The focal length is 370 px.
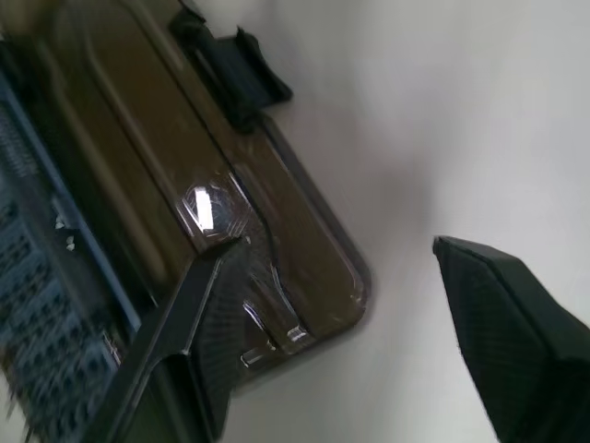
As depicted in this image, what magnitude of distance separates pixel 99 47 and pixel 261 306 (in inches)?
5.12

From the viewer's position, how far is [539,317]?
0.204 ft

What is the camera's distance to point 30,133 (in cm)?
15.7

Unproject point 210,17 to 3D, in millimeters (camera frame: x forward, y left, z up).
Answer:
(152, 34, 86)

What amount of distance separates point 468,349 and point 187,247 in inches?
4.03

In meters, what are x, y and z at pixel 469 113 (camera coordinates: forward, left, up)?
(0.132, -0.065, 0.040)

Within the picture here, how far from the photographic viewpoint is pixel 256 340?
13.8cm

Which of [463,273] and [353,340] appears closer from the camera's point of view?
[463,273]

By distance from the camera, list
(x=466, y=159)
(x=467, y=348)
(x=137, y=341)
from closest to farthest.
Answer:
(x=137, y=341), (x=467, y=348), (x=466, y=159)

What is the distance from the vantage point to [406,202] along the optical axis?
5.33 inches

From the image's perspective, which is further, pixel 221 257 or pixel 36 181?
pixel 36 181

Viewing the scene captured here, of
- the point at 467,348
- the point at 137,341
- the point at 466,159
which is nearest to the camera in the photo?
the point at 137,341

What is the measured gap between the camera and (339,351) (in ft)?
0.454

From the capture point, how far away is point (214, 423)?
2.64 inches

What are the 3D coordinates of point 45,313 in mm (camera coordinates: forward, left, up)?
(154, 104, -39)

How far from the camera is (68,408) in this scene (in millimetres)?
155

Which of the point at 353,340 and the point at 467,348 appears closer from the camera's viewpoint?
the point at 467,348

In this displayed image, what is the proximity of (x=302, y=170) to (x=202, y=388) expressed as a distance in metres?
0.096

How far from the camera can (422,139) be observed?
136 mm

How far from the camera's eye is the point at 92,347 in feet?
0.487

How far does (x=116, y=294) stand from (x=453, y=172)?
0.451 ft

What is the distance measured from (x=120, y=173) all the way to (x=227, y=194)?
0.048 metres

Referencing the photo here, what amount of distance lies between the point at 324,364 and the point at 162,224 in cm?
8.4
